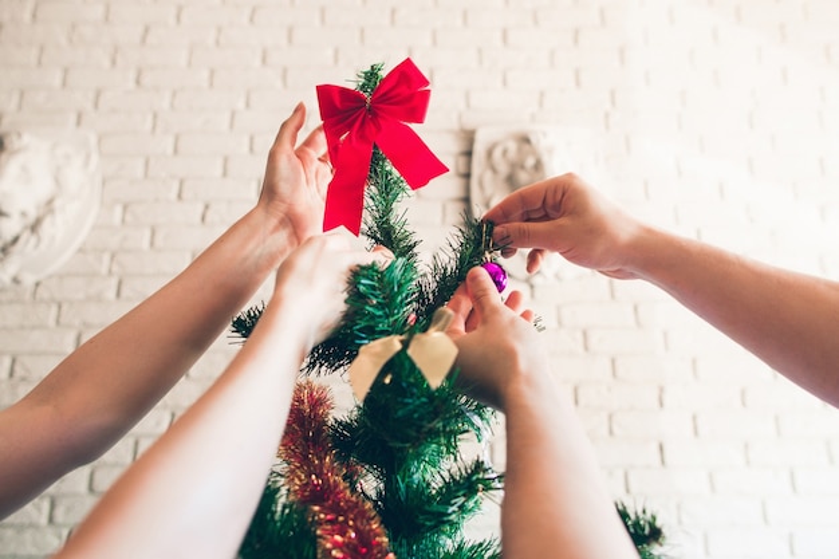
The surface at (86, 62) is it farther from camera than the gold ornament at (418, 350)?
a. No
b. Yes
b. Yes

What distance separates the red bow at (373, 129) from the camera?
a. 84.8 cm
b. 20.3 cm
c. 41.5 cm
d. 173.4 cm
a. 84.8 cm

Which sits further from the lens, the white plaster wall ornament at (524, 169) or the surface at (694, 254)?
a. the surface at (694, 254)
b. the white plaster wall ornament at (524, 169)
b. the white plaster wall ornament at (524, 169)

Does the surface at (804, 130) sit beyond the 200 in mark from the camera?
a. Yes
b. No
b. No

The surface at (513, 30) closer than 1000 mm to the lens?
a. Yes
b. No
b. No

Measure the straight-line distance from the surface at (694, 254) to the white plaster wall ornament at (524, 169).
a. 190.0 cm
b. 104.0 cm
b. 104.0 cm

